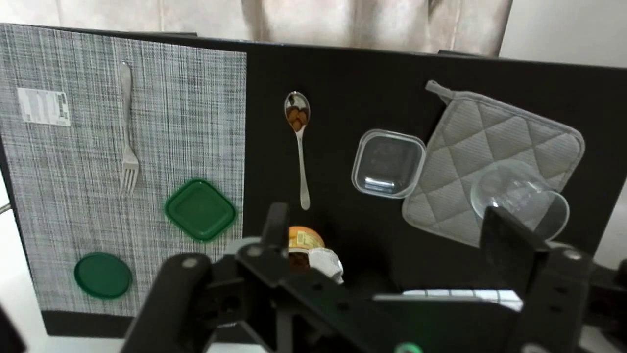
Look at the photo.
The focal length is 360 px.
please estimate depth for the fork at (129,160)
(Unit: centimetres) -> Around 50.4 centimetres.
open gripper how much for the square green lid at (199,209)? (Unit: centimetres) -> It measures about 9.0 centimetres.
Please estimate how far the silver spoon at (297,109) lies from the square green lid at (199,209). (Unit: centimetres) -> Around 20.8 centimetres, point to point.
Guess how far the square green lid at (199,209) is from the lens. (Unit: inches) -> Close to 20.9 inches.
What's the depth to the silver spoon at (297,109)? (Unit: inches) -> The camera is 18.7 inches from the silver spoon at (297,109).
